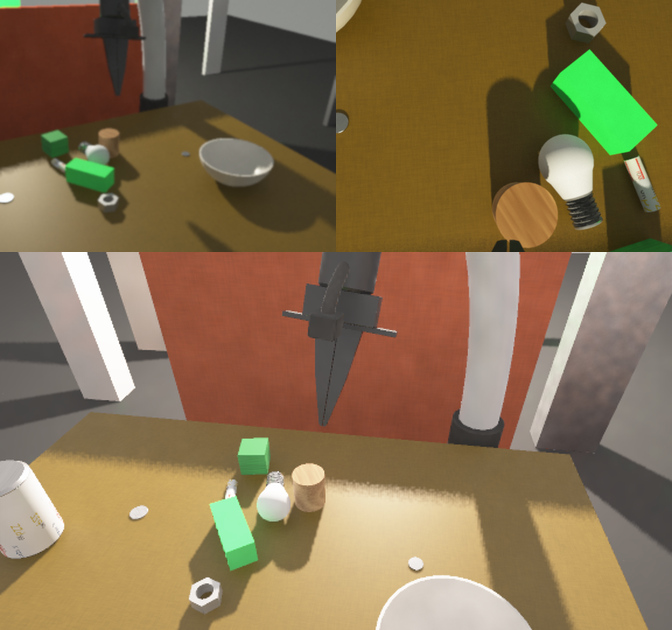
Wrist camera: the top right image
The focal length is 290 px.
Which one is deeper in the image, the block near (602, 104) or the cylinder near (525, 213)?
block
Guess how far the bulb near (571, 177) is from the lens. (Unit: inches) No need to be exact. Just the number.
9
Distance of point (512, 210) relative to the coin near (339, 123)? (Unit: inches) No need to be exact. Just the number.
7
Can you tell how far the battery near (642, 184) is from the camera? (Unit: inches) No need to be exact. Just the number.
10
